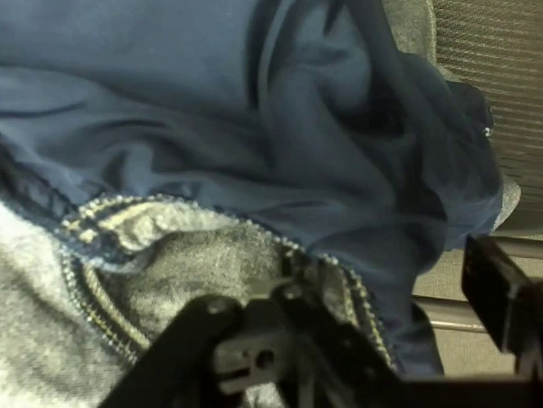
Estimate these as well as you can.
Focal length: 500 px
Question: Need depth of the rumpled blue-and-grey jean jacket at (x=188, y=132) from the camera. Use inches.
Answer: 5.4 inches

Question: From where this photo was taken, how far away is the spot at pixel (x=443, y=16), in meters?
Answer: 0.612 meters

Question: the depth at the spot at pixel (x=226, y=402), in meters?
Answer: 0.117 meters

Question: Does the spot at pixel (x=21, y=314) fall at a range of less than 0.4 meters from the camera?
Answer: Yes

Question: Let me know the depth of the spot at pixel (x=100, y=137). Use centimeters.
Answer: 13.2 centimeters

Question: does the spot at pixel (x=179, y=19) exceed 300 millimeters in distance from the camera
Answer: No

